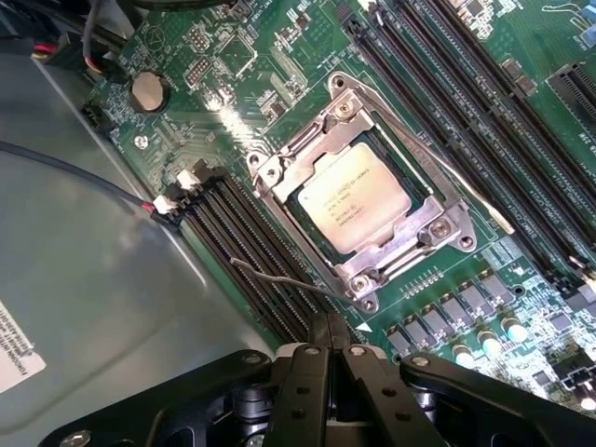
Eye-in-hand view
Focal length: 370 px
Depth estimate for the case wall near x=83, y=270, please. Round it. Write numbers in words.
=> fifteen centimetres
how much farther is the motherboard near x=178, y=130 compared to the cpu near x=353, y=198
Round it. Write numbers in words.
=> three centimetres
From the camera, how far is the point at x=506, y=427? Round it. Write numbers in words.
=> eight centimetres
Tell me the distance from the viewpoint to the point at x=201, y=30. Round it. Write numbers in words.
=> nineteen centimetres
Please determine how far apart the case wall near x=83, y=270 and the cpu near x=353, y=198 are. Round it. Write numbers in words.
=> twelve centimetres
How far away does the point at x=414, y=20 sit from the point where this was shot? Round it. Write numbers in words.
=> fifteen centimetres
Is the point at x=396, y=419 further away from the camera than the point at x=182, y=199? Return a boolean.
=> false
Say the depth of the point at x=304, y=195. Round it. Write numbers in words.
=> eighteen centimetres
